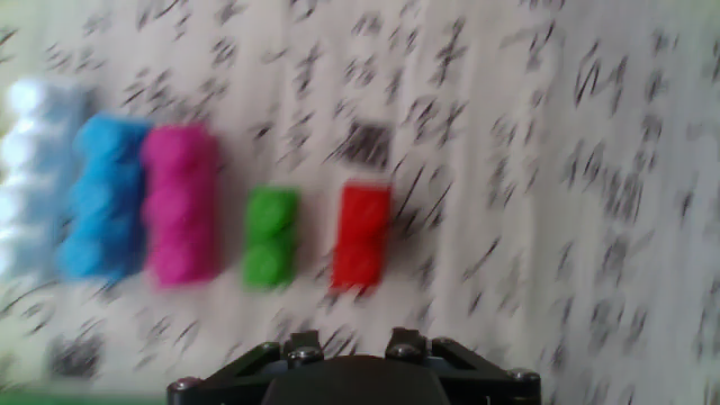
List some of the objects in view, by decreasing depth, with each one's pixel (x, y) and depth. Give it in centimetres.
green toy brick: [270, 218], 31.0 cm
red toy brick: [363, 223], 29.9 cm
magenta toy brick: [180, 162], 29.2 cm
blue toy brick: [106, 240], 28.6 cm

